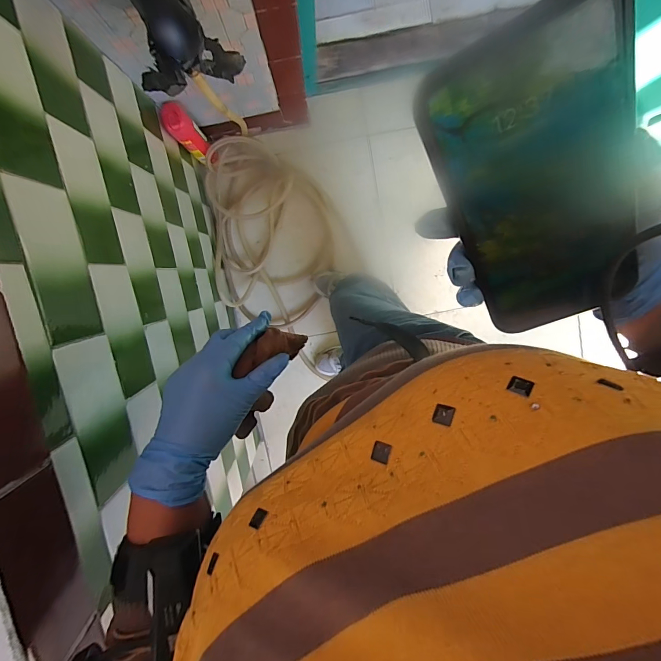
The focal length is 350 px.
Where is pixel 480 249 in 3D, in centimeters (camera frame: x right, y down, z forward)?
(8.3, -4.5, 19.7)

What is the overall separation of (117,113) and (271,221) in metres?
0.567

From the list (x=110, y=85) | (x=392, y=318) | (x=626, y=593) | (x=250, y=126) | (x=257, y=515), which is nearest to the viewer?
(x=626, y=593)

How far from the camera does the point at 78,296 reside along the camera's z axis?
1.552 ft

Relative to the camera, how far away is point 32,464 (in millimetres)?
302

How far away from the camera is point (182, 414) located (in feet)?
0.961

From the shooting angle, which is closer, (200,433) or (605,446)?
(605,446)

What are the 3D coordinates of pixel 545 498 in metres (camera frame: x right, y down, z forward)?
(0.082, 0.063, 0.140)

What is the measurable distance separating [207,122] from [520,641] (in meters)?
1.219

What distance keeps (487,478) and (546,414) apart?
0.038 m

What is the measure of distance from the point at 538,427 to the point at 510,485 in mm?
28

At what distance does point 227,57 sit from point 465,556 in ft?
2.337

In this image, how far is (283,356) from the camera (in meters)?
0.316

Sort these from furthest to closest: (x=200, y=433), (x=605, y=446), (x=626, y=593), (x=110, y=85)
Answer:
(x=110, y=85), (x=200, y=433), (x=605, y=446), (x=626, y=593)

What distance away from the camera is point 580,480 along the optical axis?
13.9 centimetres

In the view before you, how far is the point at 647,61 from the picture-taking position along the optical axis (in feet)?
3.257

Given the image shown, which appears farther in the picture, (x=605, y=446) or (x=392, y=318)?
(x=392, y=318)

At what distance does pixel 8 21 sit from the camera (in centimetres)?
41.8

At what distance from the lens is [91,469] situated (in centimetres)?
44.4

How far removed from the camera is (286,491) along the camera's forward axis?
0.203 meters

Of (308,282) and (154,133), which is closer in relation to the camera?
(154,133)

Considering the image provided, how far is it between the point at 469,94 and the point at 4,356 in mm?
378

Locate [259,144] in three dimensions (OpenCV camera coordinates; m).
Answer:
(-0.233, -0.608, 1.124)
